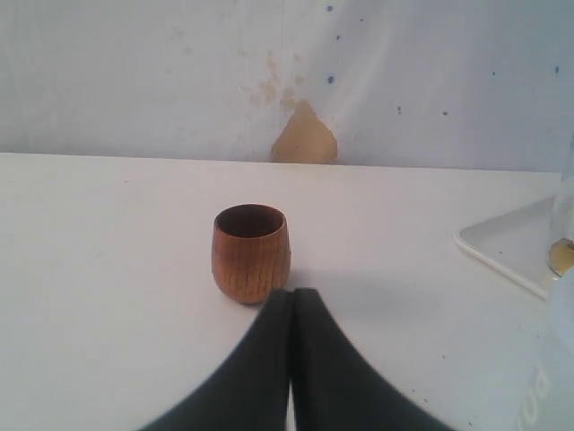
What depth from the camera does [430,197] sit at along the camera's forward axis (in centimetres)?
61.8

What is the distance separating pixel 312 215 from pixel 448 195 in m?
0.209

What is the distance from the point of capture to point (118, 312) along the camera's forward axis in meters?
0.393

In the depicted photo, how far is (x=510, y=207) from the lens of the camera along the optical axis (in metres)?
0.599

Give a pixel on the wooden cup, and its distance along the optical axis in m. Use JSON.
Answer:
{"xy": [252, 254], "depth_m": 0.376}

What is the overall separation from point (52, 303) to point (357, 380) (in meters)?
0.402

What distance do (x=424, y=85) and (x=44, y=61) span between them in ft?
1.862

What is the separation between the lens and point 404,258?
1.588ft

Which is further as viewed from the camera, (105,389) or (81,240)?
(81,240)

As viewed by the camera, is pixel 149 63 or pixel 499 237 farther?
pixel 149 63

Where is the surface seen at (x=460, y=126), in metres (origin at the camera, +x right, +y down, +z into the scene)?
(0.272, -0.108, 0.691)

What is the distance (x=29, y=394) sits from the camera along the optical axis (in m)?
0.316

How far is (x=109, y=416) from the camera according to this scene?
30.4 centimetres

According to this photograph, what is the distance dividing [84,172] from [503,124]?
638mm

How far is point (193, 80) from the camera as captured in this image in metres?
0.670

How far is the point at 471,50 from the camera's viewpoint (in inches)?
25.07

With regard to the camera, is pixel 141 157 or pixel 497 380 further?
pixel 141 157

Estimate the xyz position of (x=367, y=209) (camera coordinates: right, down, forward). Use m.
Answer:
(0.108, 0.018, 0.582)
